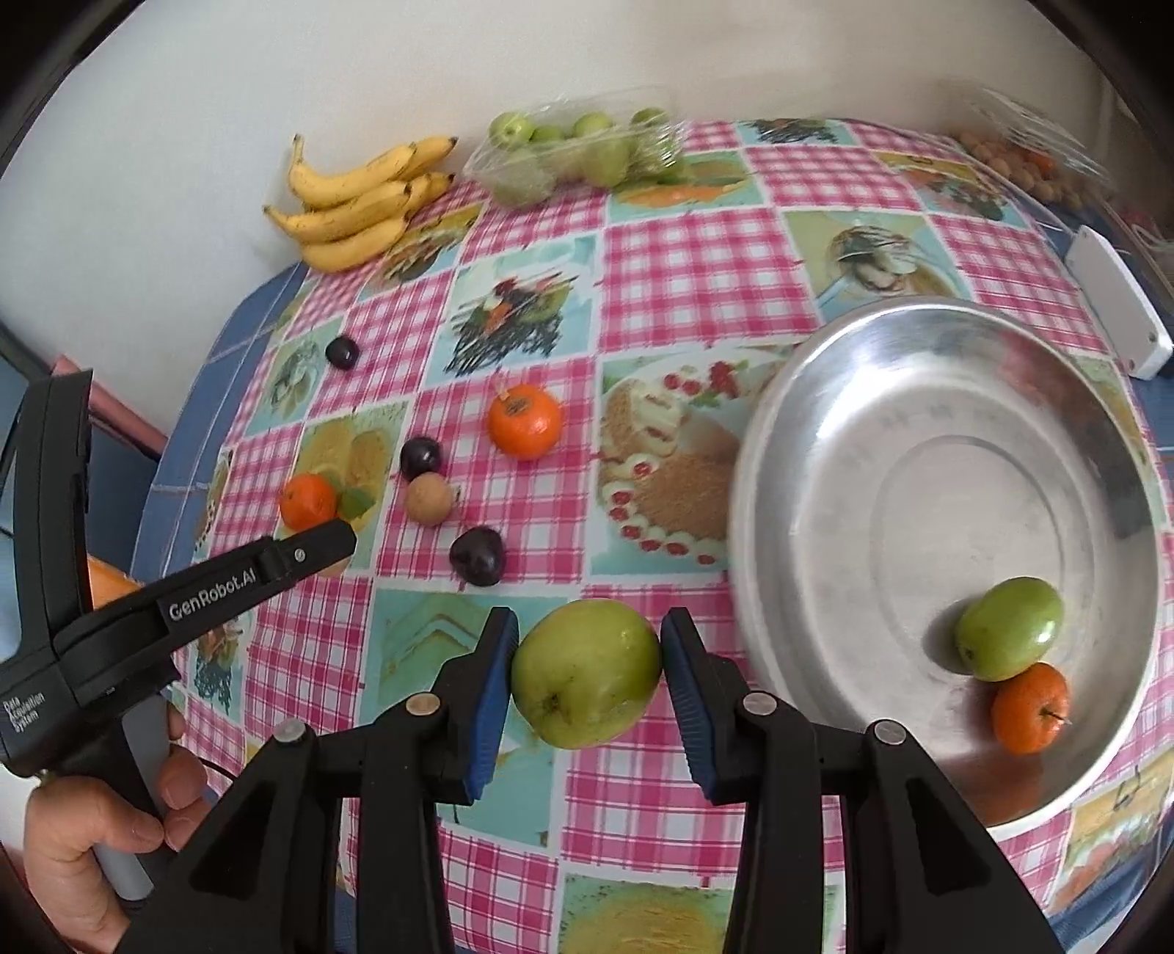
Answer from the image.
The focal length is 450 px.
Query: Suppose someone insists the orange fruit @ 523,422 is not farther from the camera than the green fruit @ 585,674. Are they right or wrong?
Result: wrong
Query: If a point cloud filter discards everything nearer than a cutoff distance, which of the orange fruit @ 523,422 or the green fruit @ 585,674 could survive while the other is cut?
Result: the orange fruit
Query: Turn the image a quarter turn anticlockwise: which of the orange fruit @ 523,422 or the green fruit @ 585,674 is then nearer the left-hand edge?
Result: the orange fruit
